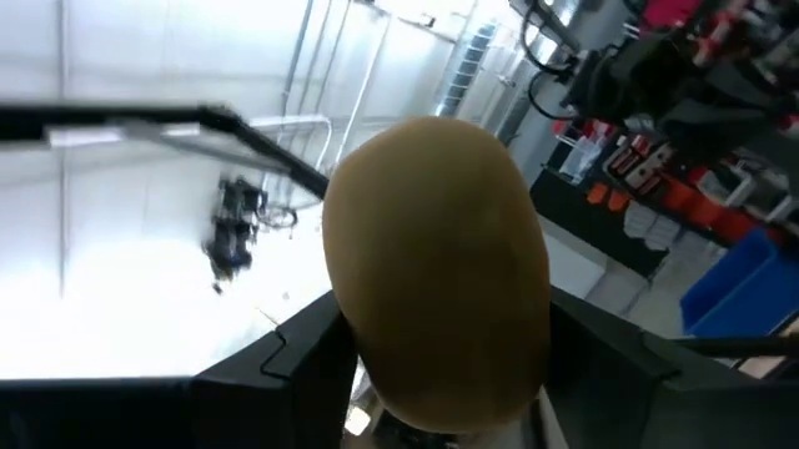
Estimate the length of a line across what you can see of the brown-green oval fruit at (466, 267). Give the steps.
Real size ≈ 4.3 cm
Opposite edges: (342, 311), (544, 241)
Size in pixels = √((544 − 342)² + (311 − 241)²) = 214 px
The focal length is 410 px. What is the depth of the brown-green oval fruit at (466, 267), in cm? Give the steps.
Depth = focal length × real size ÷ size in pixels = 410 × 4.3 ÷ 214 = 8.2 cm
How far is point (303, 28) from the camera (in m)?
2.455
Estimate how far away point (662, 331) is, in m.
3.333
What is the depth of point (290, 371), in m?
0.061
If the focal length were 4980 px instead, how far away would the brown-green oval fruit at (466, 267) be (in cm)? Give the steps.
Depth = focal length × real size ÷ size in pixels = 4980 × 4.3 ÷ 214 = 100.1 cm
